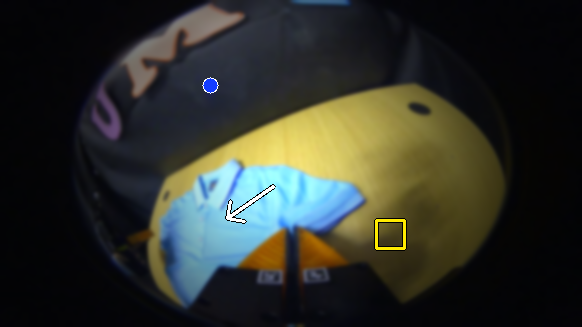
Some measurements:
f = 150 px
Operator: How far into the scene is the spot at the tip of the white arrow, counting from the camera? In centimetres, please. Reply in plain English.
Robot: The spot at the tip of the white arrow sits 22.8 cm from the camera.
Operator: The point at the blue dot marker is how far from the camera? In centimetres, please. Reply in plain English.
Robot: In camera coordinates, the point at the blue dot marker has a depth of 24.2 cm.
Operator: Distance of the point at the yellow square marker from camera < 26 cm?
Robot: yes
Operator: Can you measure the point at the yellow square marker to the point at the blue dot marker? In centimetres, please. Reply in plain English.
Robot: distance from the point at the yellow square marker to the point at the blue dot marker is roughly 43.6 cm
